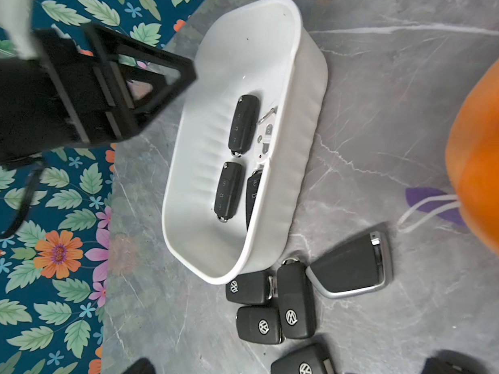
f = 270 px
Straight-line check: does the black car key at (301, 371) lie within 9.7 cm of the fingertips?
nope
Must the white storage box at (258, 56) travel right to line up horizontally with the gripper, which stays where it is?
yep
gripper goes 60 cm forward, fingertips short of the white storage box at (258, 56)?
nope
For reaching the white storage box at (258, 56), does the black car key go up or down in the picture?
up
